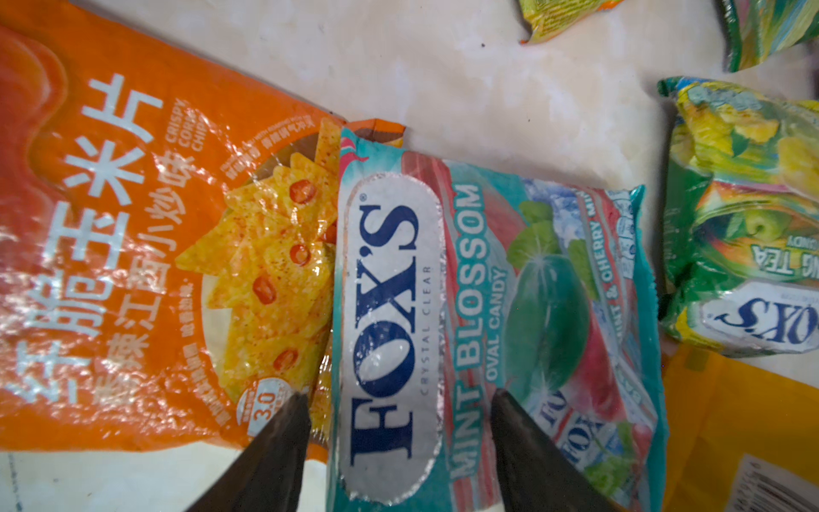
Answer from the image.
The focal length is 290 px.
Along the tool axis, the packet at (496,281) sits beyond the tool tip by 2 cm.
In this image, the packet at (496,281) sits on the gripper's right.
